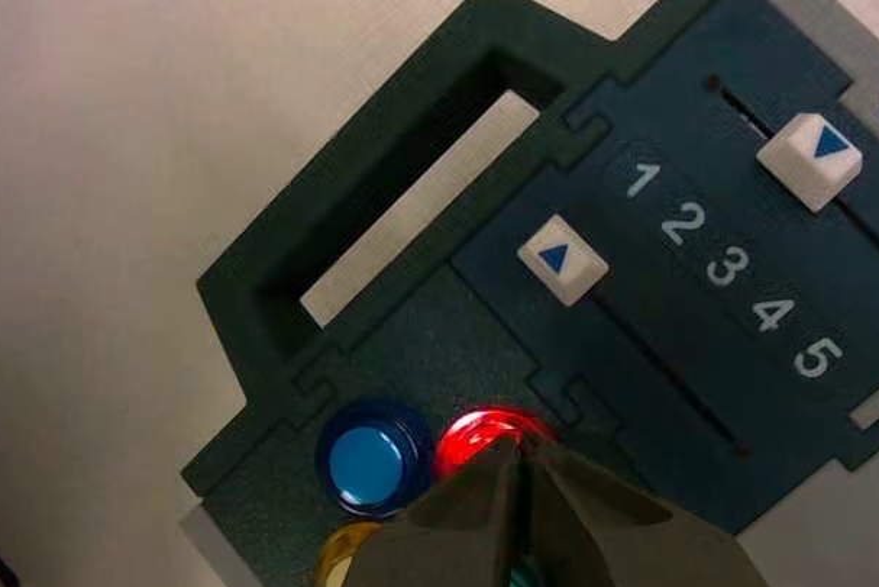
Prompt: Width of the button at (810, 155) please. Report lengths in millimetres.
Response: The physical width of the button at (810, 155) comes out to 18mm.

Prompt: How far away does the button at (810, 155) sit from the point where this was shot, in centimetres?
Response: The camera is separated from the button at (810, 155) by 13.1cm.

